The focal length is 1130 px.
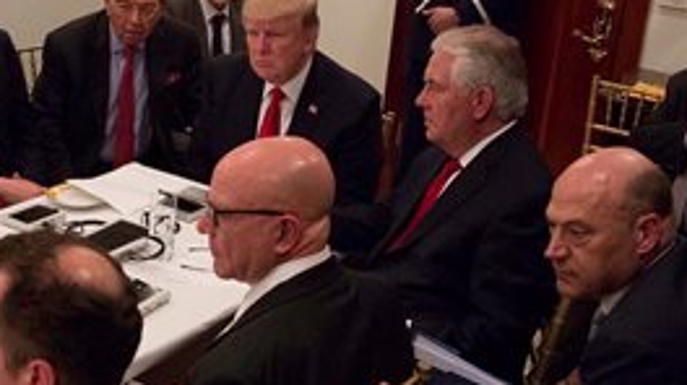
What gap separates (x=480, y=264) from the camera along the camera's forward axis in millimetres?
2696

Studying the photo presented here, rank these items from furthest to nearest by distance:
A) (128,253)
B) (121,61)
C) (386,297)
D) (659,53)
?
1. (659,53)
2. (121,61)
3. (128,253)
4. (386,297)

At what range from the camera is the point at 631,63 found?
16.6ft

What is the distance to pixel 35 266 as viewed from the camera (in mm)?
1381

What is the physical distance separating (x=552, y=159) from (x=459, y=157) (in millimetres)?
2542

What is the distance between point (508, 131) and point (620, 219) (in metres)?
0.76

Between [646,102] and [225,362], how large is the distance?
3.18 metres

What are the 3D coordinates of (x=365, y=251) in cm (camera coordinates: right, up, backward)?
(6, -17, -332)

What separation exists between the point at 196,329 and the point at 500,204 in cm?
78

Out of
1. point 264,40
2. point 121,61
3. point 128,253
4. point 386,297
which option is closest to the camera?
point 386,297

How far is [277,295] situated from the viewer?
1886 millimetres

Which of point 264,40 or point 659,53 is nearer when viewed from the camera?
point 264,40

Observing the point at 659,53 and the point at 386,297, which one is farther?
the point at 659,53

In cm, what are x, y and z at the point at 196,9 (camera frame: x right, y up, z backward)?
(-59, 73, -450)

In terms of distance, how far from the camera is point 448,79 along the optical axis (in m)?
2.77

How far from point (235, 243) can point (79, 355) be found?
0.68 metres

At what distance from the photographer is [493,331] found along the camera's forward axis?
268cm

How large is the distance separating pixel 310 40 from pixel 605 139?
5.12ft

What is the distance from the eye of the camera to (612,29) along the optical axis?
5.06m

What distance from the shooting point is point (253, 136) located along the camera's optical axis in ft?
11.2

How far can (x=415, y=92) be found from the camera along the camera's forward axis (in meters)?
5.28

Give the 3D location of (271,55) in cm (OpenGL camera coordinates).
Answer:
(-21, 39, -325)
